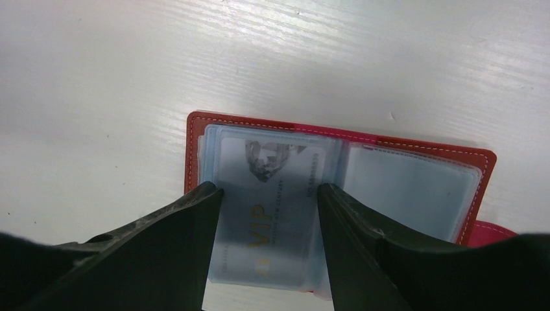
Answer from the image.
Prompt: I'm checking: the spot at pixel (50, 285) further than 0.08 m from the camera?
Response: no

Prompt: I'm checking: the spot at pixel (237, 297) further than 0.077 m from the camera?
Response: yes

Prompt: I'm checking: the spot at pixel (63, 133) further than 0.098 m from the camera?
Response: yes

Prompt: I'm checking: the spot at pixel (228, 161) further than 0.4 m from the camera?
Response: no

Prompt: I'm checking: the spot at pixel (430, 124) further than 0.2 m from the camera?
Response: no

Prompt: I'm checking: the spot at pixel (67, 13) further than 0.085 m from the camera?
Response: yes

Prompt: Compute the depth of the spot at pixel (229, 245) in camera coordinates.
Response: Looks like 0.170 m.

